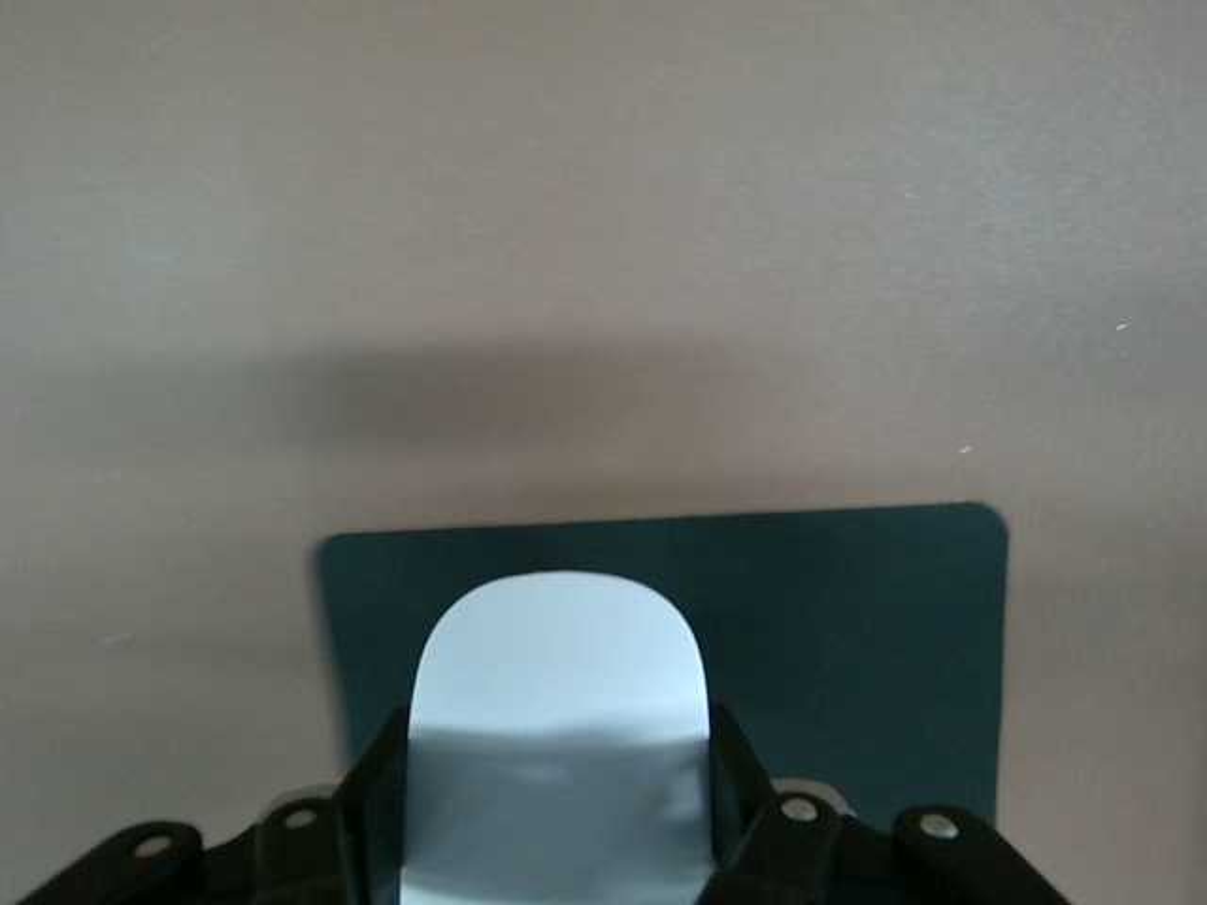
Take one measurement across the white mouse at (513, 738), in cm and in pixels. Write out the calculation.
Real span: about 5.6 cm
Opposite edges: (408, 738), (710, 738)
Span in pixels = 710 - 408 = 302 px
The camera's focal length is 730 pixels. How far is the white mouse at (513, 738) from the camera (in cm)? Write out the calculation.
Depth = focal length * real span / span in pixels = 730 * 5.6 / 302 = 13.5 cm
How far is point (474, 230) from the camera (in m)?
0.201
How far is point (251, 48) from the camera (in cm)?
19.5
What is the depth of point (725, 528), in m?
0.216
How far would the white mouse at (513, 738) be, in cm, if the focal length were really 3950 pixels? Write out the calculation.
Depth = focal length * real span / span in pixels = 3950 * 5.6 / 302 = 73.2 cm
